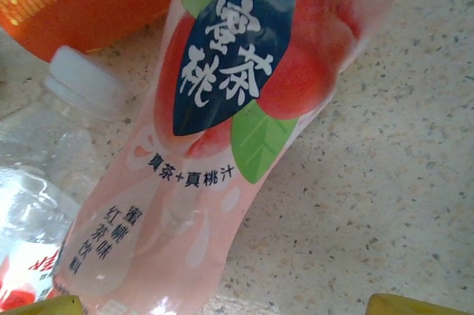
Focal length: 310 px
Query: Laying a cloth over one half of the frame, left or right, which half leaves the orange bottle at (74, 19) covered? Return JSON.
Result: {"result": "left"}
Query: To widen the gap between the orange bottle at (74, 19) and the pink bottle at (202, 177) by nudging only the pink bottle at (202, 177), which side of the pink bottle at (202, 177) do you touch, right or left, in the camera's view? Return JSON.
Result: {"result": "left"}
